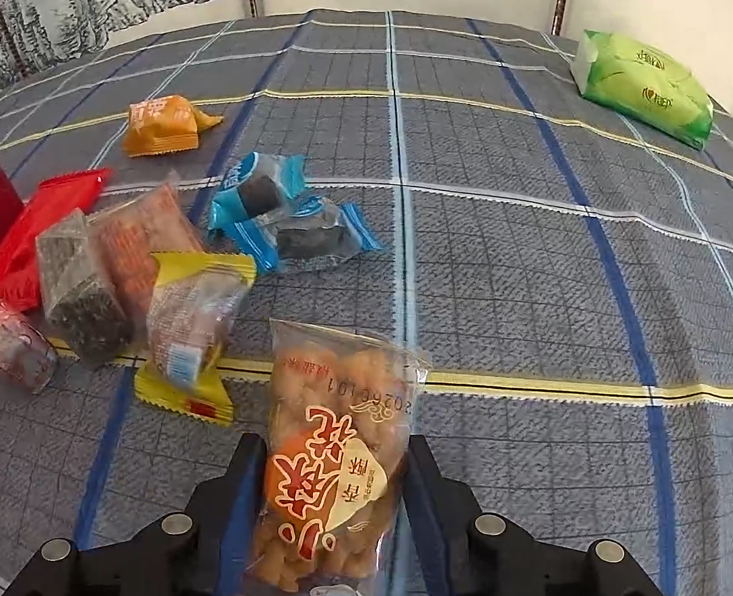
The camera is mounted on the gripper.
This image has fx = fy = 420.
<question>Where along the depth axis is the spot at pixel column 449, row 158, counting from the camera (inches)?</question>
<answer>8.9 inches</answer>
<question>Is the spot at pixel column 510, row 40 farther from the camera than the spot at pixel column 186, row 349? Return a boolean.</question>
<answer>true</answer>
<question>Kindly provide the distance between the spot at pixel column 396, row 206 and the spot at pixel column 89, row 38. In inches, please.</question>
<answer>29.8 inches</answer>
<question>what is distance of the spot at pixel column 396, row 206 to the camera
In inches, please.</question>
<answer>7.8 inches</answer>
